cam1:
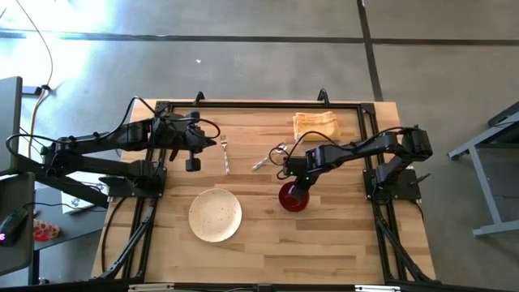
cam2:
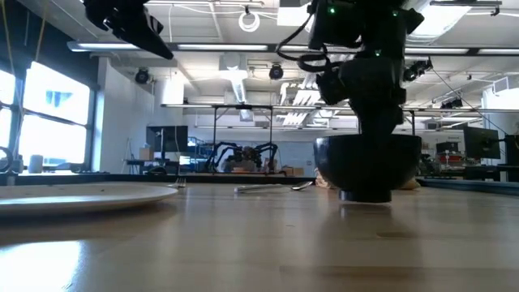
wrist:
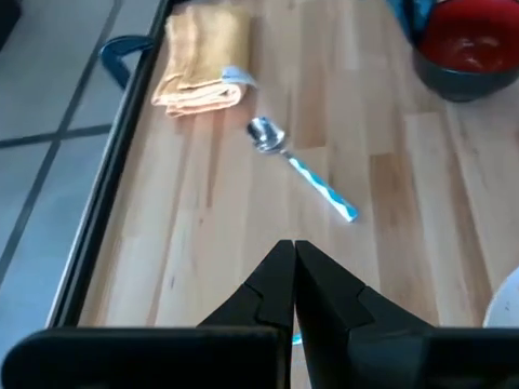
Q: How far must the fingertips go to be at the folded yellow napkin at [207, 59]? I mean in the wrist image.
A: 0.450 m
